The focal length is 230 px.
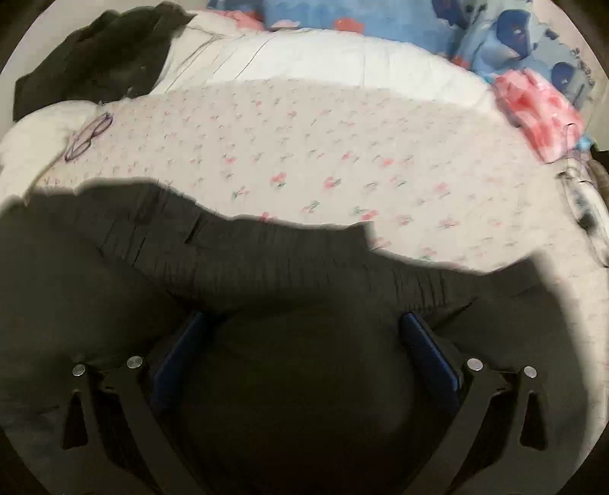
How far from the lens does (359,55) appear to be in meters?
0.398

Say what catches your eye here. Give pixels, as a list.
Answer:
- cherry sheet (343, 152)
- big black puffy jacket (267, 381)
- pink cloth (541, 110)

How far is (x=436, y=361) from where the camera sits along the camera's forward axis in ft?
0.239

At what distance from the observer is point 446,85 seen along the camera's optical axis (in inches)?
14.27

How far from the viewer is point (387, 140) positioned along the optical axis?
9.71 inches

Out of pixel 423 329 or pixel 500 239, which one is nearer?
pixel 423 329

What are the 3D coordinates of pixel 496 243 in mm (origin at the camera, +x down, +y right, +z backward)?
(-6, 179, -163)

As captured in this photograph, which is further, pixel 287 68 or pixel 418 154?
pixel 287 68

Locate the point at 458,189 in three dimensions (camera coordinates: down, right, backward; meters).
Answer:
(-0.062, 0.163, -0.201)

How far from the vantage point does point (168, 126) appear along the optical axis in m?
0.267

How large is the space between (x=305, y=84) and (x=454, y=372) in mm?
441

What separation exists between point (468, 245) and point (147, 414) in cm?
22.8

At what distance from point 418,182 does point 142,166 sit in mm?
308

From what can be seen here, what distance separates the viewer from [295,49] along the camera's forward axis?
40.8 cm

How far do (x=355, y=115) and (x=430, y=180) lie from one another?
0.481 ft

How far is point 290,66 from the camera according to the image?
37.9 cm

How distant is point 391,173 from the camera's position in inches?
8.43

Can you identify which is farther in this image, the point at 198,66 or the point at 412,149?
the point at 198,66
